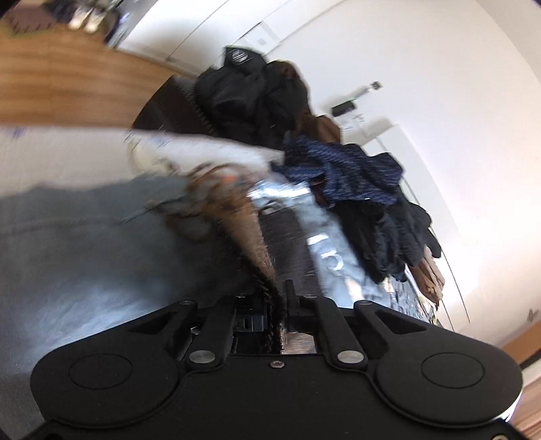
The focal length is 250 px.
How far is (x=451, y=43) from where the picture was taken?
1265 mm

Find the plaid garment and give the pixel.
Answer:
(260, 244)

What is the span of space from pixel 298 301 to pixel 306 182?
40.3cm

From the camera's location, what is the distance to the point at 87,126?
67.1 centimetres

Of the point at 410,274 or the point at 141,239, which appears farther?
the point at 410,274

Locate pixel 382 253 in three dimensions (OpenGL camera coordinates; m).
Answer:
(0.241, -0.068, -0.544)

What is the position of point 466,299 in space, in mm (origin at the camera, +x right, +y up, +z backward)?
(1555, -617, -1576)

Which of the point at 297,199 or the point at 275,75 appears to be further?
the point at 275,75

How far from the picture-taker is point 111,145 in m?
0.175

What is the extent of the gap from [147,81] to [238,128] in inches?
32.95

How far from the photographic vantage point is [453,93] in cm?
138.8

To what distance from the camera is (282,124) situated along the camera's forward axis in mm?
856

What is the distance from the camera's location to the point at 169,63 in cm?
134.8

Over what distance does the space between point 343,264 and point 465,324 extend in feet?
6.776

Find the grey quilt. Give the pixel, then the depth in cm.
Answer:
[68, 237], 9.2 cm

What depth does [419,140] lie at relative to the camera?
5.161ft

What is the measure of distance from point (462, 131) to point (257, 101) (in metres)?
1.607

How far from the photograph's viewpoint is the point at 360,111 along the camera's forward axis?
169.8cm
